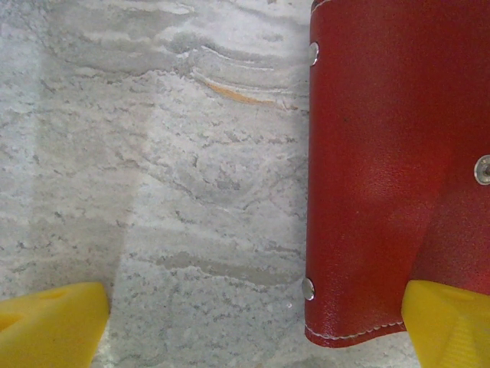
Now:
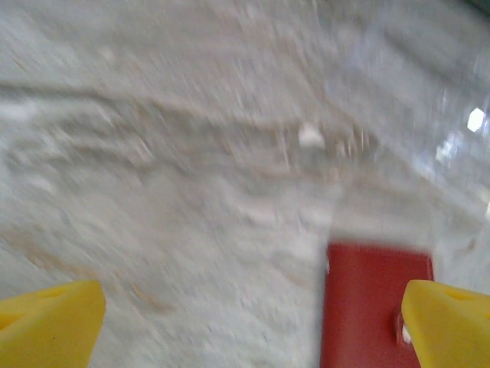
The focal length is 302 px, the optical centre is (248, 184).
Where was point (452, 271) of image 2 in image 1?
out of view
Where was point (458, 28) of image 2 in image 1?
out of view
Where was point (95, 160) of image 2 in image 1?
out of view
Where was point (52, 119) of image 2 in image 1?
out of view
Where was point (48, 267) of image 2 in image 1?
out of view
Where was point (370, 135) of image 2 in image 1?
out of view
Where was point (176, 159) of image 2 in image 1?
out of view
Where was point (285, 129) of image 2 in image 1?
out of view
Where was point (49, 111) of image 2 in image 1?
out of view
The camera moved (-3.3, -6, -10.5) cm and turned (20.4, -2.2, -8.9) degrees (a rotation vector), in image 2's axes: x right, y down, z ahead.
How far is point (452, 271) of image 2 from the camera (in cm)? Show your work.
Same point in image 1: out of view, so can't triangulate
Depth ≈ 22.2 cm
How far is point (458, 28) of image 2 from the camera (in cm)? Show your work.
Same point in image 1: out of view, so can't triangulate
Depth ≈ 30.6 cm
